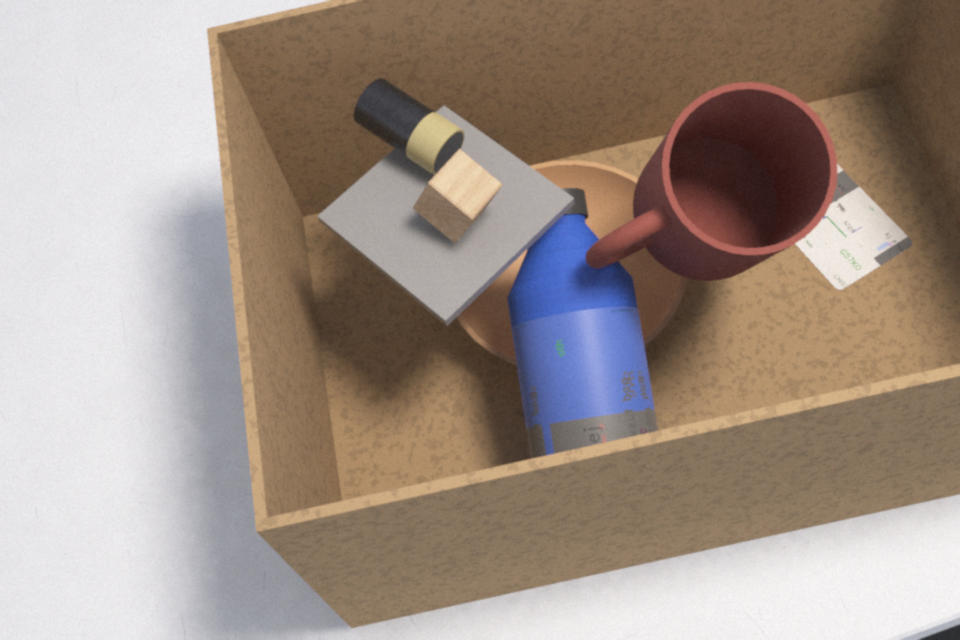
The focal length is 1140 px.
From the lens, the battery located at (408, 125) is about 54.7 centimetres away.
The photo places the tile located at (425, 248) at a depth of 54.5 centimetres.
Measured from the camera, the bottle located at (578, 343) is 53.3 centimetres away.
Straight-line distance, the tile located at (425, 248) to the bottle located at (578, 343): 8.6 centimetres.
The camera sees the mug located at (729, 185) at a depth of 57.2 centimetres.
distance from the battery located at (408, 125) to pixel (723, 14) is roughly 19.2 centimetres
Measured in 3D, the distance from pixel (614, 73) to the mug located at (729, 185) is 11.0 centimetres.
